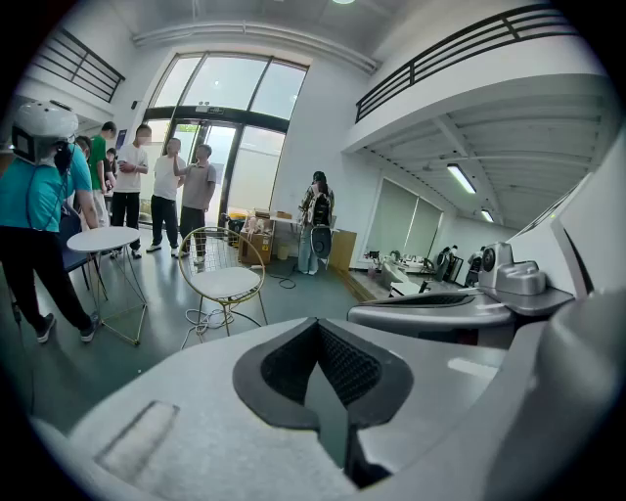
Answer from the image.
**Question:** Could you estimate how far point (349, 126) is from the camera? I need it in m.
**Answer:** 2.62 metres

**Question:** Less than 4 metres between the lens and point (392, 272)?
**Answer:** yes

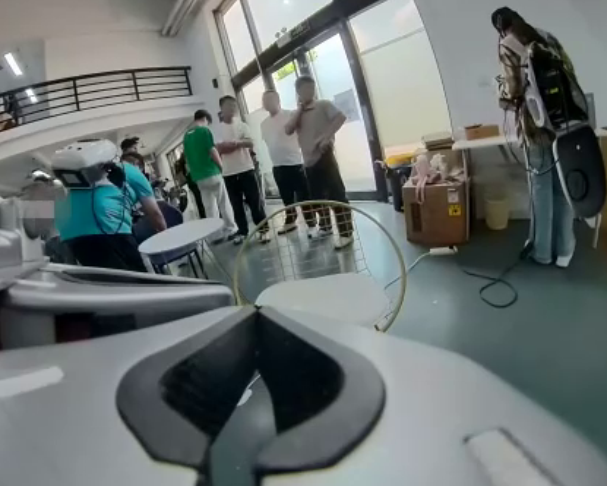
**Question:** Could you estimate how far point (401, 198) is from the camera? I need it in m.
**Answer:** 2.35 metres

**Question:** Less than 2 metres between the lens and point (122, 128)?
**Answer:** no

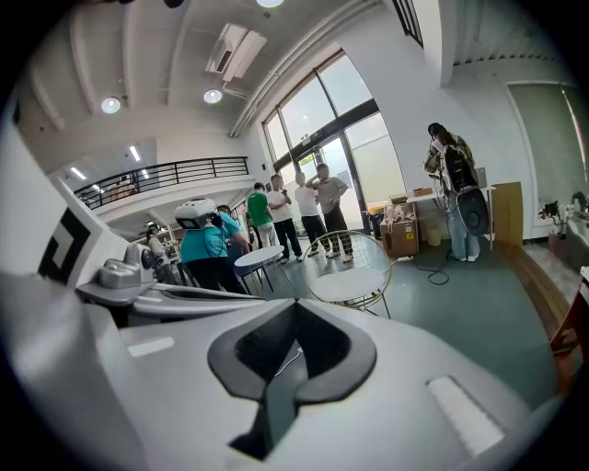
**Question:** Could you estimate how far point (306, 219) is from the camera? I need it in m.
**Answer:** 2.49 metres

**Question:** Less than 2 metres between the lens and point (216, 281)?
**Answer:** yes

